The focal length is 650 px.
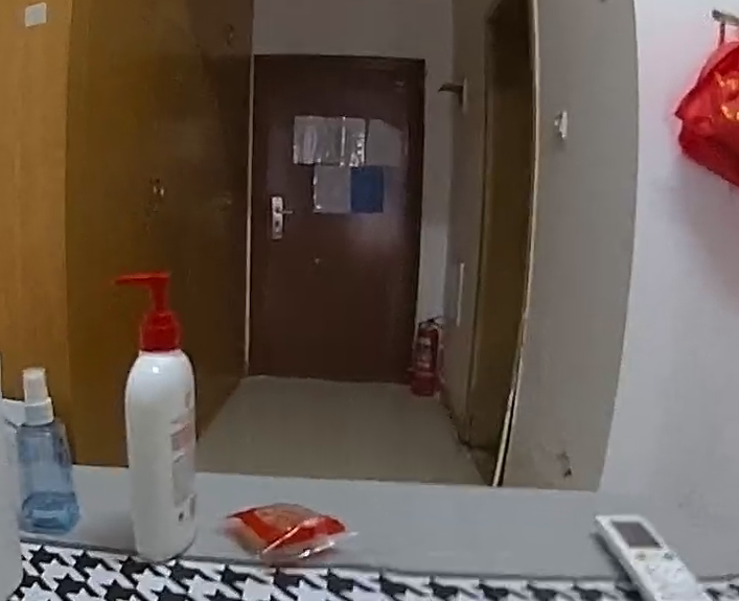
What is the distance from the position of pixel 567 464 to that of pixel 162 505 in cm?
139.8

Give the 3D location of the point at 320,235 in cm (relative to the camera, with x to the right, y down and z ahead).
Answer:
(-29.1, -40.0, 392.2)

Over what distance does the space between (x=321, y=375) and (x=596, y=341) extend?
2693 millimetres

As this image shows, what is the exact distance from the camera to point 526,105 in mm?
2704

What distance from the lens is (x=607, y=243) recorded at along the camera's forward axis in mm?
1467

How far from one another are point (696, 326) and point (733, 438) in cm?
29.7

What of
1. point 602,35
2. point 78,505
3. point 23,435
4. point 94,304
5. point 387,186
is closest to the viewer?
point 23,435

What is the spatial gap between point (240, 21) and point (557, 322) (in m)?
2.599

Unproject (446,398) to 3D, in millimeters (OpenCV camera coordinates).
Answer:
(431, 531, 3509)

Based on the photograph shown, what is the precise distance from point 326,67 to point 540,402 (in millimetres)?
2706

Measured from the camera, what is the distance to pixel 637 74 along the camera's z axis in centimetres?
127.7

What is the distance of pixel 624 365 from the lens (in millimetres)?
1335

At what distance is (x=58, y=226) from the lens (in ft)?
4.541

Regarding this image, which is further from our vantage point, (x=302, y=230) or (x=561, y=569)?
(x=302, y=230)

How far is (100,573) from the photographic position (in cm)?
37.9

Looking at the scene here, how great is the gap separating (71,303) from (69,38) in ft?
2.182

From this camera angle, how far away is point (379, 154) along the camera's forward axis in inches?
152.60

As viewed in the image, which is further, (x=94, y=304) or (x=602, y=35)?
(x=94, y=304)

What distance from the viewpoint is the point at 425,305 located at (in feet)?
13.074

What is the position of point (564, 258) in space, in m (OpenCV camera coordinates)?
(0.555, -0.136, 1.774)

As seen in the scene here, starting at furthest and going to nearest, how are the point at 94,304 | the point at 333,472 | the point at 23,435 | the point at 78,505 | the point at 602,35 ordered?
1. the point at 333,472
2. the point at 94,304
3. the point at 602,35
4. the point at 78,505
5. the point at 23,435

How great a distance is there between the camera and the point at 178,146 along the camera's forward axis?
231.8 cm

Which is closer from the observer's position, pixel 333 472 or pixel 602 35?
pixel 602 35
